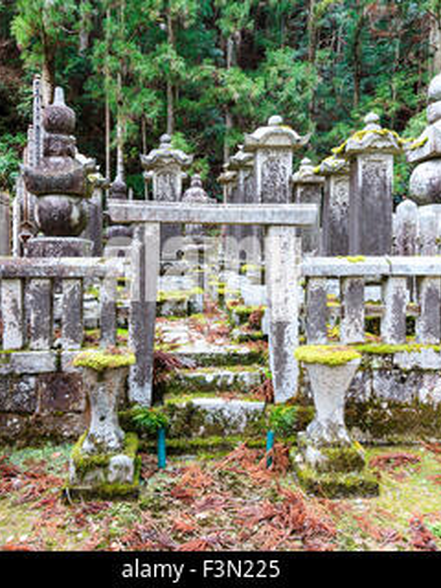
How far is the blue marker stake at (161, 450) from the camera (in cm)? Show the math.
Edge pixels: (160, 427), (162, 469)
Physical size ≈ 34.7 cm
Size in pixels = √((162 − 160)² + (469 − 427)²) = 42 px
Focal length ≈ 430 px
Distance from the camera = focal length × physical size / size in pixels = 430 × 34.7 / 42 = 355.3 cm
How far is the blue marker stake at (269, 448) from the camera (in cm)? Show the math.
Edge pixels: (270, 430), (269, 467)
Physical size ≈ 31.1 cm
Size in pixels = √((270 − 269)² + (467 − 430)²) = 37 px
Distance from the camera = focal length × physical size / size in pixels = 430 × 31.1 / 37 = 361.4 cm
